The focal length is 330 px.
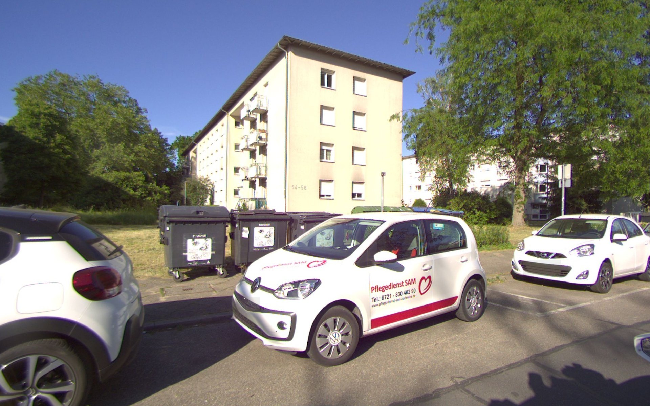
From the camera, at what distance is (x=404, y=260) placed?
387cm

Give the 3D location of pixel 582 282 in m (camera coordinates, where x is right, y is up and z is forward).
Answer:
(5.09, -1.47, 6.64)

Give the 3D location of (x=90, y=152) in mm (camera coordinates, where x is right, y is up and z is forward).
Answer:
(-36140, 7772, 50912)

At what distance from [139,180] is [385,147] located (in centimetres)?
2308

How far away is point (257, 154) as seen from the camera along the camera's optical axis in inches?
1188

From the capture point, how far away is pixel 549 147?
18845 millimetres

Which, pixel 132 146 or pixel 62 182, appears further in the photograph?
pixel 132 146

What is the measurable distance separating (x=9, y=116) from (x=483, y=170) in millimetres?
61427

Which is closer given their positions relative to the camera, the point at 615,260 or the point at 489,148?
the point at 615,260

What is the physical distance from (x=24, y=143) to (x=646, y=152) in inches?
1927

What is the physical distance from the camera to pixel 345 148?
2670 centimetres

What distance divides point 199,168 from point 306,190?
125ft

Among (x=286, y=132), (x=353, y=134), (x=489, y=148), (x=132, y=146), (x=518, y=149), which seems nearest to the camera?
(x=489, y=148)

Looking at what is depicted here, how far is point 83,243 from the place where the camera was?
8.43ft

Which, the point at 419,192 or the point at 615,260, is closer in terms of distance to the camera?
the point at 615,260

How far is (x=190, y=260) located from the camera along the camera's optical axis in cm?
651

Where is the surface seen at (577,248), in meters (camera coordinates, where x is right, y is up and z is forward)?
(5.05, -0.84, 6.75)

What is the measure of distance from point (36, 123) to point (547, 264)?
154 feet

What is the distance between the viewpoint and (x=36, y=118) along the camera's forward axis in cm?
3454

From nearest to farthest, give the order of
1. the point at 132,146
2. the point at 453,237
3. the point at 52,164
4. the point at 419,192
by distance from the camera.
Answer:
the point at 453,237
the point at 52,164
the point at 132,146
the point at 419,192

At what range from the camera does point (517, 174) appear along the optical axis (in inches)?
802

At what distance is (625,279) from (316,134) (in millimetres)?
20556

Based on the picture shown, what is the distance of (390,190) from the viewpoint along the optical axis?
29.1 m
